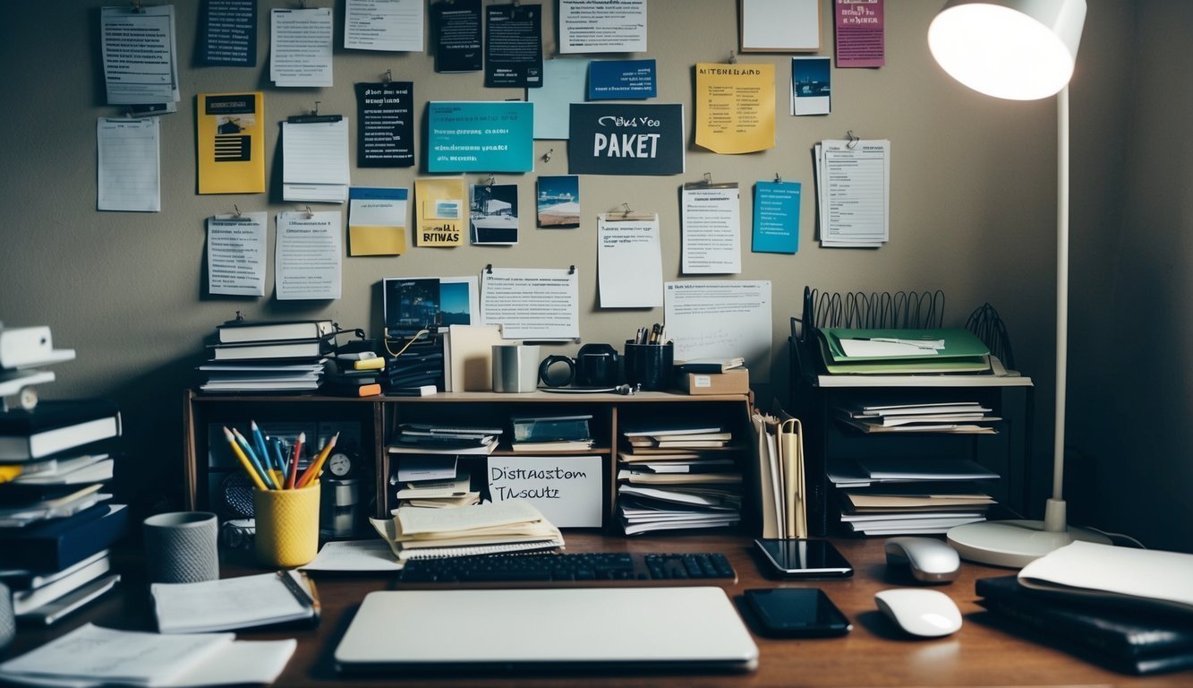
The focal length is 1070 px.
Which of these two is further from the camera: the smartphone at x=796, y=613, pixel x=1141, y=188?
Pixel x=1141, y=188.

Is the laptop at x=547, y=630 out past 0.7 meters from the camera?
Yes.

Taking depth into account, what's the distance between the smartphone at x=796, y=613 and the keyboard at x=568, y=569 (m)? Roughly is fine.
0.2 meters.

How long would a straight line from pixel x=503, y=24 to the laptop at x=547, y=630 be (m)? Roughly is fine.
0.8 meters.

